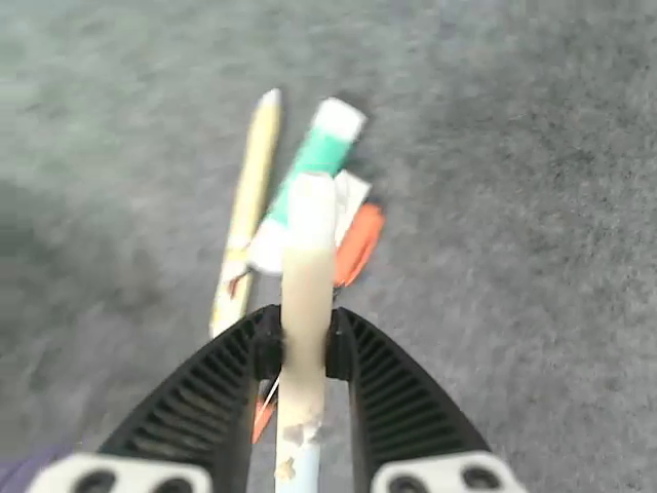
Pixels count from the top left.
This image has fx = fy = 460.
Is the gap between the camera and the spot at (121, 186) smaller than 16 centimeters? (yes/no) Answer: no
